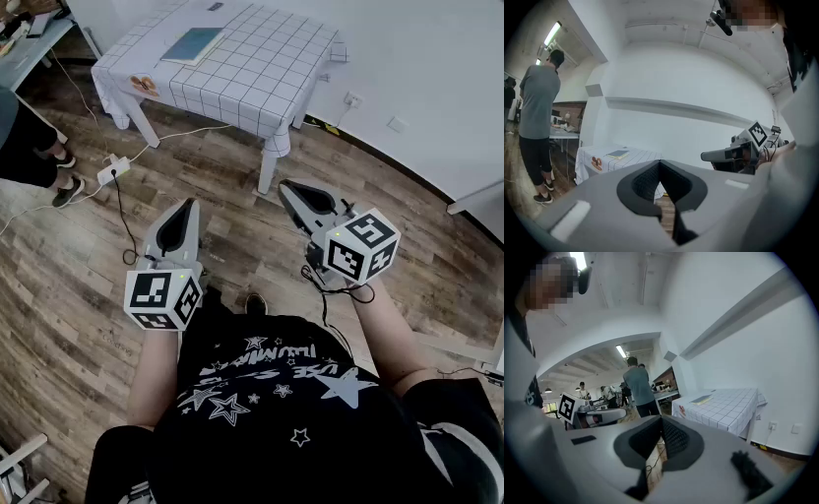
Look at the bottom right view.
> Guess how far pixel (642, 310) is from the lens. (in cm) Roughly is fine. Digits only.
152
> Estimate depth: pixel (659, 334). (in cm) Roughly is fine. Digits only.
163
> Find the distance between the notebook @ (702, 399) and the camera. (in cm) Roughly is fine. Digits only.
70
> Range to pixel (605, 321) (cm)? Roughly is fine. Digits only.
132
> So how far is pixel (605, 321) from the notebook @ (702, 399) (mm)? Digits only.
2522
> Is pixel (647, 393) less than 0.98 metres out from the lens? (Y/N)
N.
